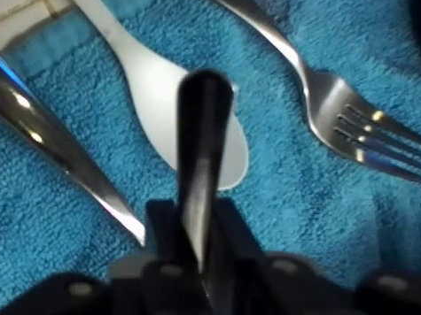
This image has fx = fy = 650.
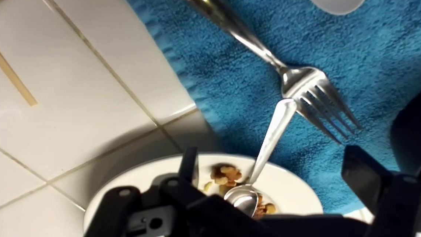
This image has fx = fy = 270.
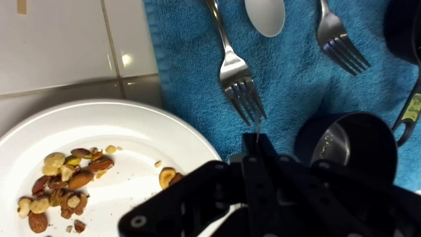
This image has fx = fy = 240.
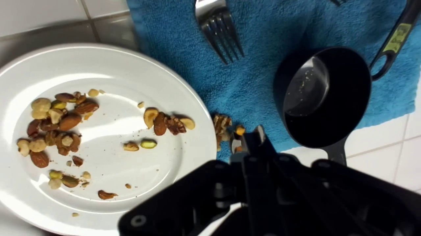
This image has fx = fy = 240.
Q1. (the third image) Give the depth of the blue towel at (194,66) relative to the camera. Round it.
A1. The distance between the lens and the blue towel at (194,66) is 21 centimetres.

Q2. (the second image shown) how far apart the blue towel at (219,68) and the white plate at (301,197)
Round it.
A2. The distance separating the blue towel at (219,68) and the white plate at (301,197) is roughly 13 centimetres.

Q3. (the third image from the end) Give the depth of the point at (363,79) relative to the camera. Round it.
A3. The range from the camera to the point at (363,79) is 18 centimetres.

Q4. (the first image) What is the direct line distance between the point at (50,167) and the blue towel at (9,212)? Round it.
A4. As the crow flies, the point at (50,167) to the blue towel at (9,212) is 2 centimetres.

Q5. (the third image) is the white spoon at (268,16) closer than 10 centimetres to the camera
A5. no

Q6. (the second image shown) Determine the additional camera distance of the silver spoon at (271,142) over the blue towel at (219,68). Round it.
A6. Depth-wise, the silver spoon at (271,142) exceeds the blue towel at (219,68) by 3 centimetres.

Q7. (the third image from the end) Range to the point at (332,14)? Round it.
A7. The image puts the point at (332,14) at a depth of 15 centimetres.

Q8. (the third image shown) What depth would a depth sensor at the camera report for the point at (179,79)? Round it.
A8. From the lens, the point at (179,79) is about 21 centimetres away.

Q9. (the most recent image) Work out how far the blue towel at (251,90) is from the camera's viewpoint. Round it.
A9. The blue towel at (251,90) has a depth from the camera of 25 centimetres.

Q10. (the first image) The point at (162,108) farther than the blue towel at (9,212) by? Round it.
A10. The point at (162,108) is more remote from the camera than the blue towel at (9,212) by 3 centimetres.

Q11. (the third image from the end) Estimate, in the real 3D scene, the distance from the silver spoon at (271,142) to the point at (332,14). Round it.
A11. The point at (332,14) lies at a distance from the silver spoon at (271,142) of about 9 centimetres.

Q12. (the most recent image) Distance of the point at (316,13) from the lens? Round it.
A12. The point at (316,13) appears at a camera distance of 23 centimetres.

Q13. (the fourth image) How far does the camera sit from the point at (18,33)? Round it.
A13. The camera's distance to the point at (18,33) comes out to 19 centimetres.

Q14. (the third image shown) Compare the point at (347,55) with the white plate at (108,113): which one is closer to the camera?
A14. For the point at (347,55) versus the white plate at (108,113), closer to the camera is the white plate at (108,113).

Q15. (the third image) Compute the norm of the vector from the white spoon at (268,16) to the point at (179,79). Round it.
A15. The vector from the white spoon at (268,16) to the point at (179,79) has a length of 9 centimetres.

